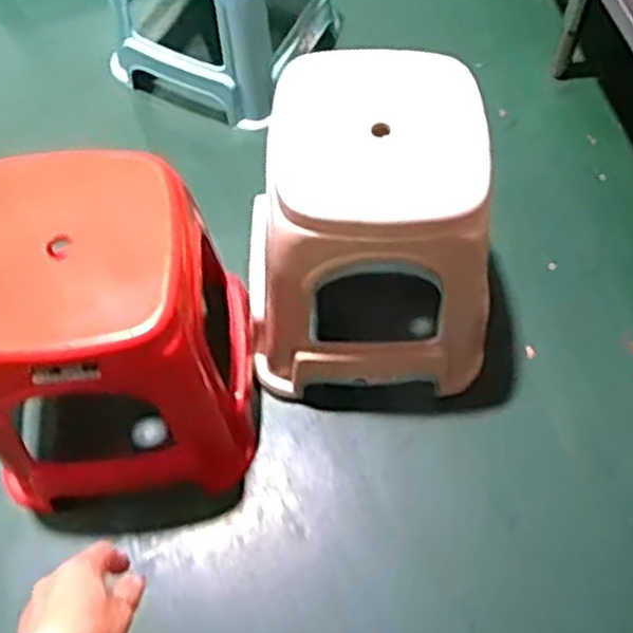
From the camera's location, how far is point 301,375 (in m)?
1.351

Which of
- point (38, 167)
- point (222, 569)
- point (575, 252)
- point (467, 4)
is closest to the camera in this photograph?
point (38, 167)

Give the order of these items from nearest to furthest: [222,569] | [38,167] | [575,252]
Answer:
[38,167]
[222,569]
[575,252]

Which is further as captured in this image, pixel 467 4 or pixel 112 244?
pixel 467 4

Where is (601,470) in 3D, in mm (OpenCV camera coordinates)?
(474, 255, 1368)

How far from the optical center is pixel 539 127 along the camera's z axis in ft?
5.407

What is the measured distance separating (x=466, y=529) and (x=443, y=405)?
0.206m

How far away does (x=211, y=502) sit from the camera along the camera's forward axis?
53.66 inches

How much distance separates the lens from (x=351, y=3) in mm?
1819

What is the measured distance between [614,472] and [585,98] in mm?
793

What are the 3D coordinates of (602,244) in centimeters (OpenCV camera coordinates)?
(54.4, -13.6, 152.7)

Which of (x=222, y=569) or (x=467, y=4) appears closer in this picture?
(x=222, y=569)

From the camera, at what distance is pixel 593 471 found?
136.8cm

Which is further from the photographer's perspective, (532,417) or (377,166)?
(532,417)

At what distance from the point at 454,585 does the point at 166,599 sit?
44.2 cm

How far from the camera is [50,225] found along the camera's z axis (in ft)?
3.460

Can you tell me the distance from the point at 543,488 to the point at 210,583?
548 mm

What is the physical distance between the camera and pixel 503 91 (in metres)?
1.687

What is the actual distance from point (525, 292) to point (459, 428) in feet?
0.941

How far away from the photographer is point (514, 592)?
4.297 ft

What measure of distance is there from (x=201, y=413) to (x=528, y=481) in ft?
1.781

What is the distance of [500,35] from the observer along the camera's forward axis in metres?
1.818

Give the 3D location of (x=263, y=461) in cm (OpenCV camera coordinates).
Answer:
(-8.5, 23.7, 140.6)
